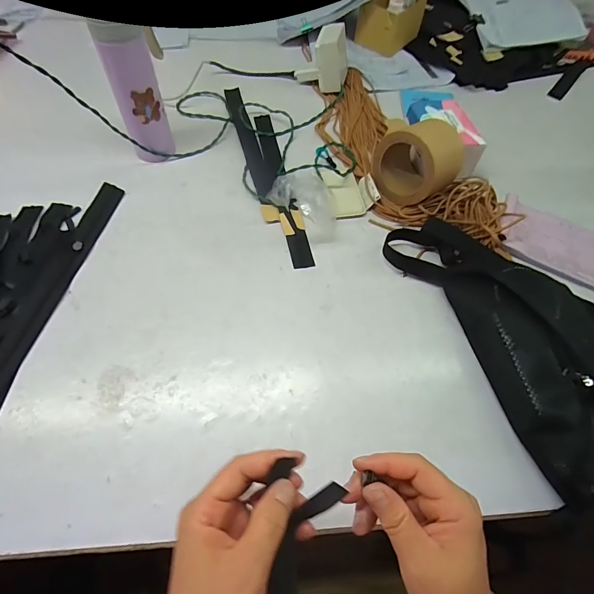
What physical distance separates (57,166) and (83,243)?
7.32 inches

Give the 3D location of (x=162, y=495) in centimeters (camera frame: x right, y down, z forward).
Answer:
(-13.0, 19.1, 34.4)

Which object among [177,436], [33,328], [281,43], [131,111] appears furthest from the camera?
[281,43]

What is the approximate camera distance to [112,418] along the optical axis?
1.234 ft

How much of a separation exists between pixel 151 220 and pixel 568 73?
3.032 feet

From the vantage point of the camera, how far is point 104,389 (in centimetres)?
39.1

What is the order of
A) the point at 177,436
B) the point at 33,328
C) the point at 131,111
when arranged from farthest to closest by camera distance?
the point at 131,111
the point at 33,328
the point at 177,436

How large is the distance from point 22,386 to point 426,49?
966mm

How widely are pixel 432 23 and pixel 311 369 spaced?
0.906 metres

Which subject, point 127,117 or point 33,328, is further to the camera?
point 127,117

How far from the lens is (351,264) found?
1.624 feet

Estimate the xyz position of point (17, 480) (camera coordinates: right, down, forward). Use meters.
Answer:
(-0.270, 0.177, 0.343)

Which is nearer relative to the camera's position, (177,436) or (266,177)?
(177,436)

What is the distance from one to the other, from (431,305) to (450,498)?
0.873 ft

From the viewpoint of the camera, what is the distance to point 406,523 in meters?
0.240

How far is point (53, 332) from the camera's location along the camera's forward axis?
1.393 ft

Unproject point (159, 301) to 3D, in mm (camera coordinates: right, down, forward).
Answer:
(-174, 5, 449)

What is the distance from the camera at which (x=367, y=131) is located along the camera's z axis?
0.632m

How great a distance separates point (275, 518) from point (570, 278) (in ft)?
1.689

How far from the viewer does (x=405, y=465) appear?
0.251 meters

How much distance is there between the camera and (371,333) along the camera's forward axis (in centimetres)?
43.5

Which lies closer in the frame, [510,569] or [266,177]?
[510,569]

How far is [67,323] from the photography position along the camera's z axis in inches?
16.92
